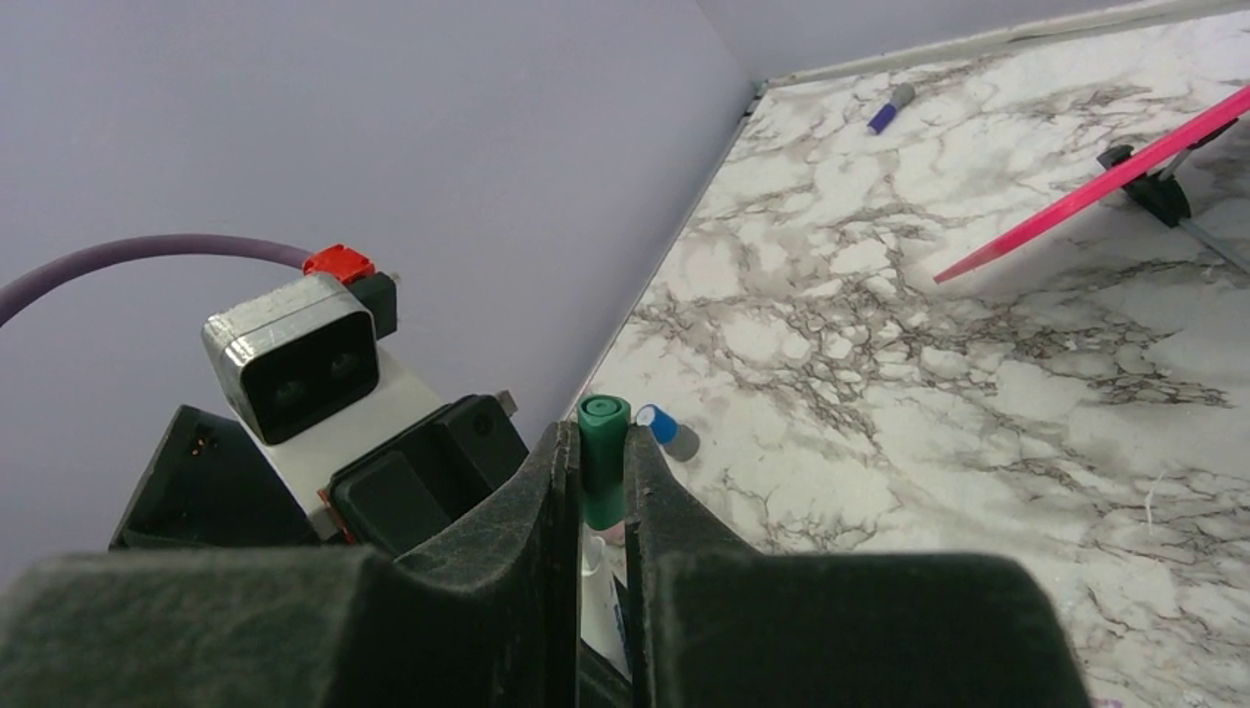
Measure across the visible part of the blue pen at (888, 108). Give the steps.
Physical span: about 6.1 cm
Edges: (870, 128), (911, 86)
Span in pixels = sqrt((911 - 870)^2 + (128 - 86)^2) = 59 px
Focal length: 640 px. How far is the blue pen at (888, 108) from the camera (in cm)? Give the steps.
Depth = focal length * physical span / span in pixels = 640 * 6.1 / 59 = 66.2 cm
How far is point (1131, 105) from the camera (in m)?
0.499
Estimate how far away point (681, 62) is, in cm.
82.9
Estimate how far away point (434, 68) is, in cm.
64.7
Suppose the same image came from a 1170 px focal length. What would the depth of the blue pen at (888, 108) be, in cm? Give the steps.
Depth = focal length * physical span / span in pixels = 1170 * 6.1 / 59 = 121.0 cm
